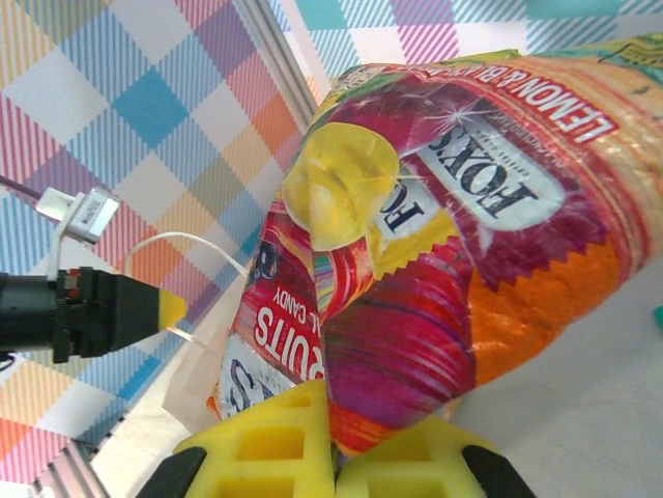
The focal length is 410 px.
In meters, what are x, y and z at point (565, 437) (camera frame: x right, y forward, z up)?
(0.252, 0.426, -0.197)

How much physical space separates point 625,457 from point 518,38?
0.465 meters

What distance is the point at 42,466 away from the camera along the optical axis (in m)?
0.661

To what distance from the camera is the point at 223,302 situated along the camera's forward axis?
14.93 inches

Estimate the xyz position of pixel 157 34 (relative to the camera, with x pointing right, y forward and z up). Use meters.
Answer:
(-0.247, 0.590, 0.315)

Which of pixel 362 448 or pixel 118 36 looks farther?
pixel 118 36

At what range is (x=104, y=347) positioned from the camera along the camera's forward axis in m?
0.309

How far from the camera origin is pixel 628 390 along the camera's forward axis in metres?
0.429

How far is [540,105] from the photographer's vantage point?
0.245ft

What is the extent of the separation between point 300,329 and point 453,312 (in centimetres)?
5.7

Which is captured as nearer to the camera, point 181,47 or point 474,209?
point 474,209

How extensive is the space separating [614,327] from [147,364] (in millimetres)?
733

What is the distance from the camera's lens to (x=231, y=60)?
0.689 m

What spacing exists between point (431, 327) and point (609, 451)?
18.88 inches

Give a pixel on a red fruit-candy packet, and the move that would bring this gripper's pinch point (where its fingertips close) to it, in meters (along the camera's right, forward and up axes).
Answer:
(285, 321), offset (-0.013, 0.019, 0.016)

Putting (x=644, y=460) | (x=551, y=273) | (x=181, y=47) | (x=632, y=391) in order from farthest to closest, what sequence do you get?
(x=181, y=47), (x=632, y=391), (x=644, y=460), (x=551, y=273)

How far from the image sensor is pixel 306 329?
10.6 cm

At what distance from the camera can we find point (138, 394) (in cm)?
74.9
